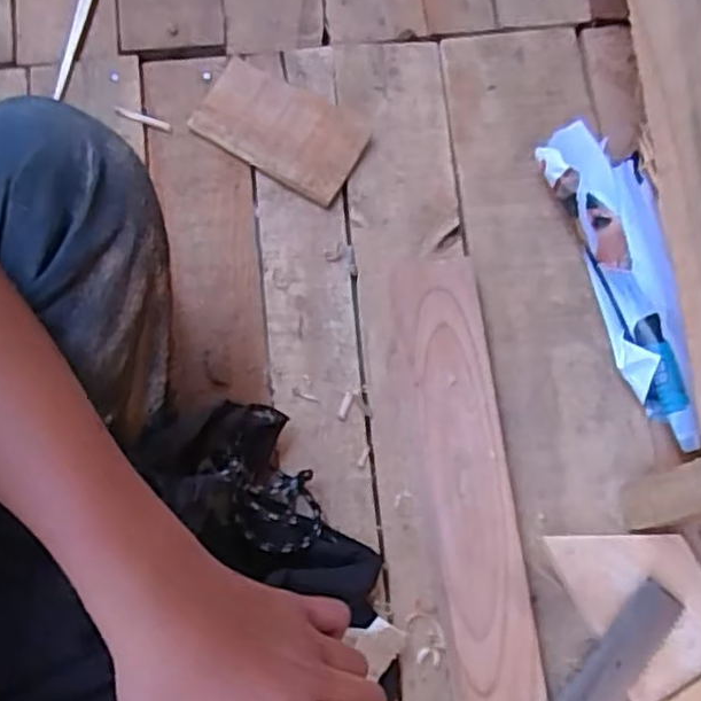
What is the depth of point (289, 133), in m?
0.625
